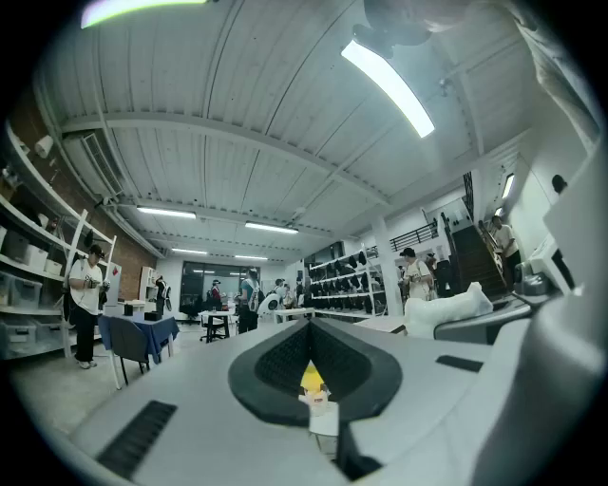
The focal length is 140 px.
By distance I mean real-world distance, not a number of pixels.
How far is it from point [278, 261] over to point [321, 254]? 1.74 meters
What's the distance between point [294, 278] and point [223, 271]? 2.49 meters
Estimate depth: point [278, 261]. 5.55 meters
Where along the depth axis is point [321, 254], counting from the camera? 5.77 meters
